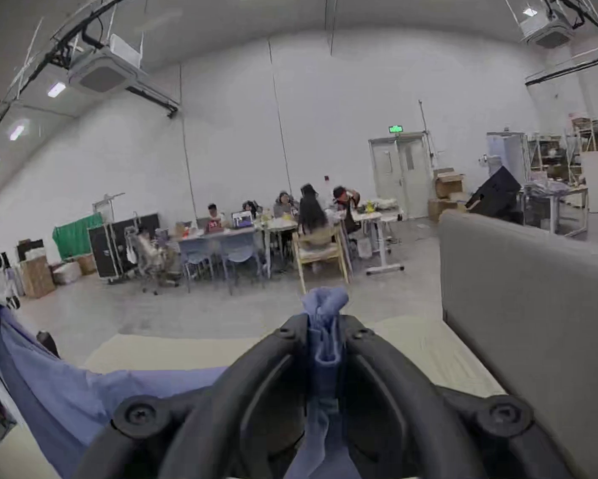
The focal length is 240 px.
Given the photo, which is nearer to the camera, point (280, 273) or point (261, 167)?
point (280, 273)

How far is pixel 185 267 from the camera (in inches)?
147.85

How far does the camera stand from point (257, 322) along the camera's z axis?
2.30m

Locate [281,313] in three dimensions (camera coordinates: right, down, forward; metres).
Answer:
(-0.183, 0.762, 2.414)

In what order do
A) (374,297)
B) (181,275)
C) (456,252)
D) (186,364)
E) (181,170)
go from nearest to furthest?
(456,252)
(186,364)
(374,297)
(181,275)
(181,170)

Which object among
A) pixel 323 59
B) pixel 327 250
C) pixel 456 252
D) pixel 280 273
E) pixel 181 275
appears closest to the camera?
pixel 456 252

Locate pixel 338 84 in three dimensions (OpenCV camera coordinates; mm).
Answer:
(920, -3828, 5074)

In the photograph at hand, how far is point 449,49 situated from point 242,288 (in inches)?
315.12

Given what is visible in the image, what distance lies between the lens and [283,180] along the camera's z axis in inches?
222.59

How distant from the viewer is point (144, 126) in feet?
18.25

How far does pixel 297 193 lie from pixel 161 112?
457.8 centimetres

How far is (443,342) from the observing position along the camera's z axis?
821mm

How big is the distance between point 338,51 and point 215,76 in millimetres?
3328

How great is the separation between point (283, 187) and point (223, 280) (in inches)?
111.88

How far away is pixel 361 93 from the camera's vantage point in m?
5.08

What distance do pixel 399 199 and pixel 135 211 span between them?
24.306 ft

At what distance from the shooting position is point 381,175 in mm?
5607

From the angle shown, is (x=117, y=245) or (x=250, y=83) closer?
(x=117, y=245)

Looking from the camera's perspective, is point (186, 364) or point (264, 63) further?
point (264, 63)

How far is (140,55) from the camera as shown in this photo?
2.41 m

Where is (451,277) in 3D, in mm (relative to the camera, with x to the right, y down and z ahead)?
(641, 174, 884)

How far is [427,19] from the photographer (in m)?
4.05

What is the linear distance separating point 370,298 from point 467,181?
5306 millimetres
